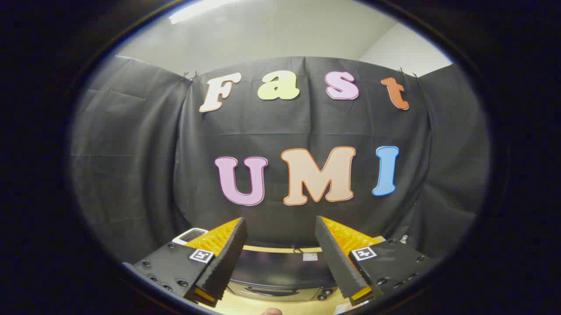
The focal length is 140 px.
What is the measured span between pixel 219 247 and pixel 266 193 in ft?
2.016

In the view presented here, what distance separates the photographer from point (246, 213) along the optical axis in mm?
701

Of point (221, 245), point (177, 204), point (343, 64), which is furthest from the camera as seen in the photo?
point (177, 204)

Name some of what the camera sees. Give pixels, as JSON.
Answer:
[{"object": "toaster oven", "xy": [280, 273]}]

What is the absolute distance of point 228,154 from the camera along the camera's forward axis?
702 millimetres

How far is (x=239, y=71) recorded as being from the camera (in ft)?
2.225

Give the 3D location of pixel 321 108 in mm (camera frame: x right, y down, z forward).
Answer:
(187, -310, 642)

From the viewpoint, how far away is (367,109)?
0.618 metres

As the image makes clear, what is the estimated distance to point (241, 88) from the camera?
0.681 m

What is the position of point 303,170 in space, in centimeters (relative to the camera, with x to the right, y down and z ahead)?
(9.1, 4.0, 64.9)

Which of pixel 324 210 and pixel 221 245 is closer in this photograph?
pixel 221 245

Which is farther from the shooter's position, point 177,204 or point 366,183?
point 177,204

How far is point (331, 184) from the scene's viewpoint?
64.1cm

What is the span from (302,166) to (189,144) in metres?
0.671

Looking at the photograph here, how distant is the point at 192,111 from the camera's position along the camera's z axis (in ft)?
2.336

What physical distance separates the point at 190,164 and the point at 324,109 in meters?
0.822

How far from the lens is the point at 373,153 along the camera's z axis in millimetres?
618

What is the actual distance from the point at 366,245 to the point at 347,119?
0.690 meters
